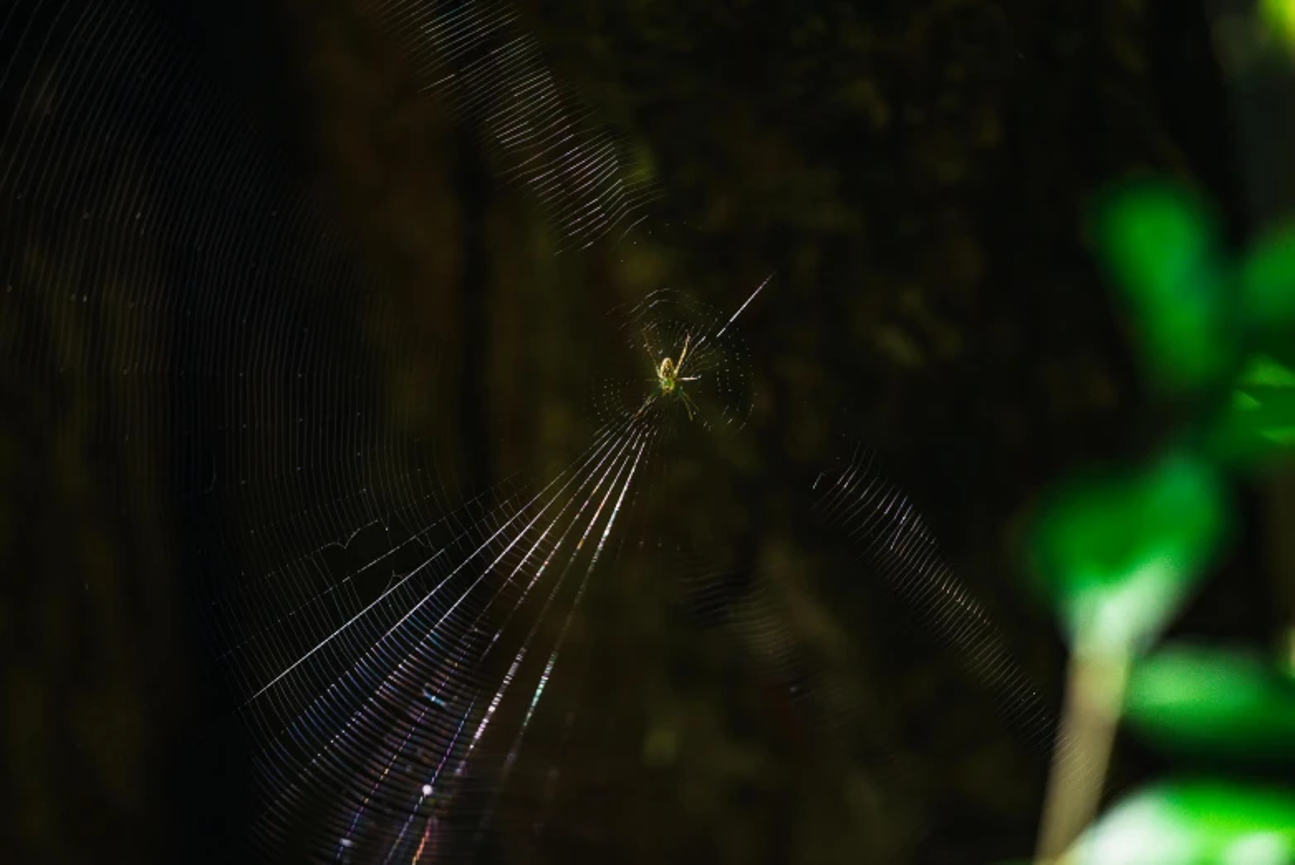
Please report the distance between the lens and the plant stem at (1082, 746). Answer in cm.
roughly 25.3 centimetres
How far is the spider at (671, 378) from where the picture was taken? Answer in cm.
roughly 31.1 centimetres
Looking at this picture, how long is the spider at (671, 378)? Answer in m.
roughly 0.020 metres
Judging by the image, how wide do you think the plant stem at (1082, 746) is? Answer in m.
roughly 0.009 metres
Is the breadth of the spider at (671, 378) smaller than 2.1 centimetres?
yes
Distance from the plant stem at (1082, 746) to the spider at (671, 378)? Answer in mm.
roughly 110 millimetres
